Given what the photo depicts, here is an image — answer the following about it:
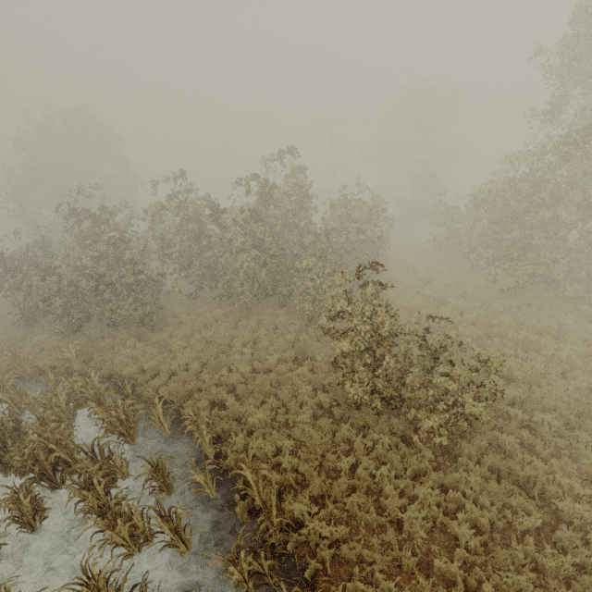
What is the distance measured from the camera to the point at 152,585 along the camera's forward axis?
584 cm

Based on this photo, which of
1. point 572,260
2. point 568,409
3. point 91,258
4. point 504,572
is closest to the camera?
point 504,572

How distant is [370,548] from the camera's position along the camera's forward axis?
5840mm

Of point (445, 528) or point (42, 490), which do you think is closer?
point (445, 528)

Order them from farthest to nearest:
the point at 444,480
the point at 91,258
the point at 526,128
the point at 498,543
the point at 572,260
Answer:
the point at 526,128, the point at 91,258, the point at 572,260, the point at 444,480, the point at 498,543

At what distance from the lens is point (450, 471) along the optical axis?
709 cm

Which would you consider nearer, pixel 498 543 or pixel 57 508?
pixel 498 543

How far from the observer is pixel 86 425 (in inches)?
392

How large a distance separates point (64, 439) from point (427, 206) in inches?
1081

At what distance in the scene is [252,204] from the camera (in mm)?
14156

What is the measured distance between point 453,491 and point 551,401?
3.86 m

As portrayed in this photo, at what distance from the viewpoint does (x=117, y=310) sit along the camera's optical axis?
1421 centimetres

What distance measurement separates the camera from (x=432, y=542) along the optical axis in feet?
19.1

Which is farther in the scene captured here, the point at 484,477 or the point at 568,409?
the point at 568,409

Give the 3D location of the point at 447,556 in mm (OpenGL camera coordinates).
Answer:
(2866, -4934, -5609)

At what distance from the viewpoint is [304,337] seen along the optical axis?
12523 mm

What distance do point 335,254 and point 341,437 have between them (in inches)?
365

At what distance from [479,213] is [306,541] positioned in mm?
16050

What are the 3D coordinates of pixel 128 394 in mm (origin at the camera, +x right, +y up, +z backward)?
(-5490, -3222, -9680)

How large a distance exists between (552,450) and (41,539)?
12456 millimetres

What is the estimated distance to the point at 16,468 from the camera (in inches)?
320

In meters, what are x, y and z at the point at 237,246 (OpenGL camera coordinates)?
(-2.54, 2.14, -12.80)
